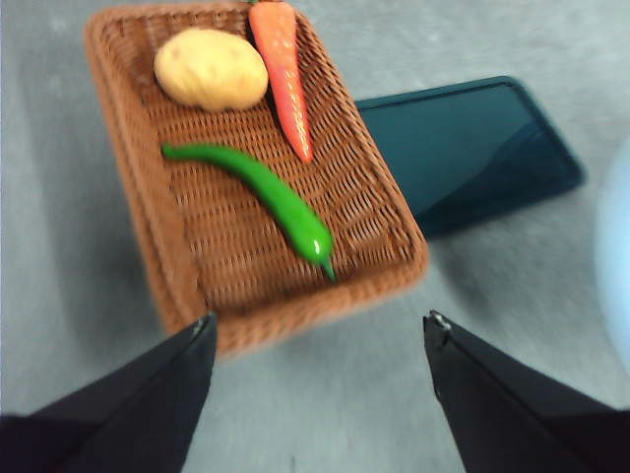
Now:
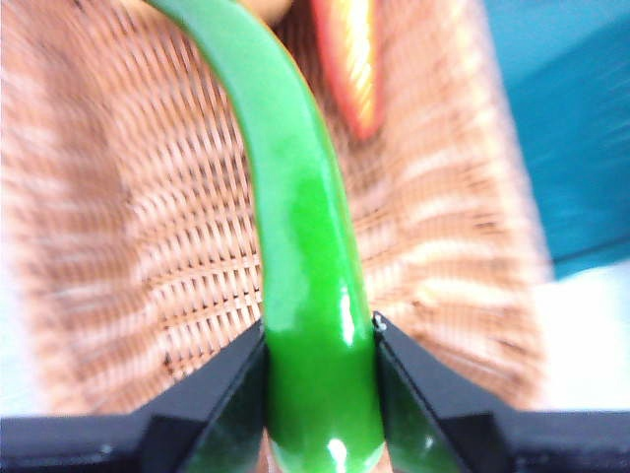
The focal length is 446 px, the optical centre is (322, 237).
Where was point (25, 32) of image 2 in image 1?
[122, 93]
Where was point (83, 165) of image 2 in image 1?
[150, 165]
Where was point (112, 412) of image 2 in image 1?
on the gripper
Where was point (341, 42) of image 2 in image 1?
[292, 108]
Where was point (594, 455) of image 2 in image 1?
on the gripper
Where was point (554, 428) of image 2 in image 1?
on the gripper
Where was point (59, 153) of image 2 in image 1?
[141, 153]
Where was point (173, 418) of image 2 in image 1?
on the gripper
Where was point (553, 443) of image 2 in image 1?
on the gripper
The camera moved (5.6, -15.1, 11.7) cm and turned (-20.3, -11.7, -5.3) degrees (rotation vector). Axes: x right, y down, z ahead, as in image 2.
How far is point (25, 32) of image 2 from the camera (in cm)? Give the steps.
Match in image 1: (122, 93)
Lens distortion: small
Corrected for the turn = (122, 93) rotated by (20.3, 11.7, 5.3) degrees = (219, -112)
Parallax in x = 219 - 25 = 194 px
Pixels from centre = 219 - 322 = -103 px
Depth = (focal length × move right - pixels from centre × move ahead) / parallax = (446 × 5.6 - (-103) × 11.7) / 194 = (2497.6 - (-1205.1)) / 194 = 3702.7 / 194 = 19.1 cm
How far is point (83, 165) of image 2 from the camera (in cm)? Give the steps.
Match in image 1: (150, 165)
Lens distortion: small
Corrected for the turn = (150, 165) rotated by (20.3, 11.7, 5.3) degrees = (249, -19)
Parallax in y = -19 - 165 = -184 px
Pixels from centre = -19 - 237 = -256 px
Depth = (focal length × move down - pixels from centre × move ahead) / parallax = (446 × (-15.1) - (-256) × 11.7) / (-184) = (-6734.6 - (-2995.2)) / (-184) = -3739.4 / (-184) = 20.3 cm
